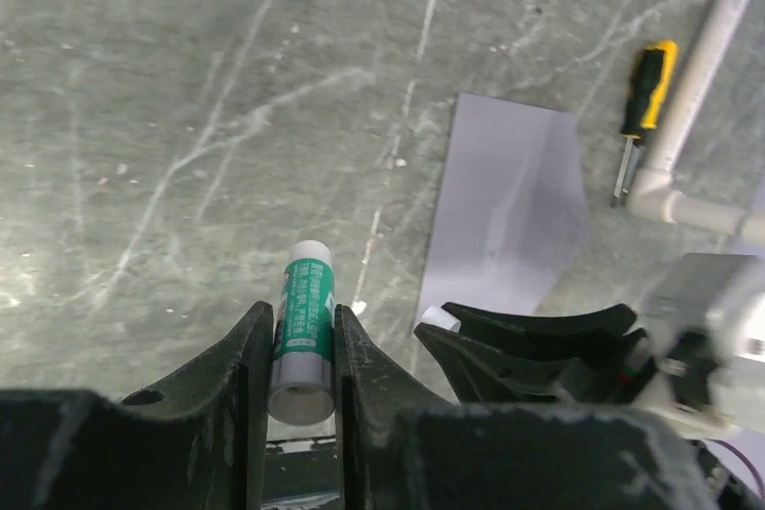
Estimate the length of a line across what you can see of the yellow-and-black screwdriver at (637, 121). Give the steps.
True size ~ 16.5 cm
Endpoints: (613, 205), (661, 40)
Size in the image = sqrt((661 - 613)**2 + (205 - 40)**2) = 172 px
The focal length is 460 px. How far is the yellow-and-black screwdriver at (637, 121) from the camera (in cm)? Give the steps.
Depth = focal length * true size / size in the image = 460 * 16.5 / 172 = 44.1 cm
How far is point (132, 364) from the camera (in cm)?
32.6
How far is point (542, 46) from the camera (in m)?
0.393
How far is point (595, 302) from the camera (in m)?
0.544
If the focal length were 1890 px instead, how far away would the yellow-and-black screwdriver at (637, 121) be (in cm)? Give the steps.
Depth = focal length * true size / size in the image = 1890 * 16.5 / 172 = 181.3 cm
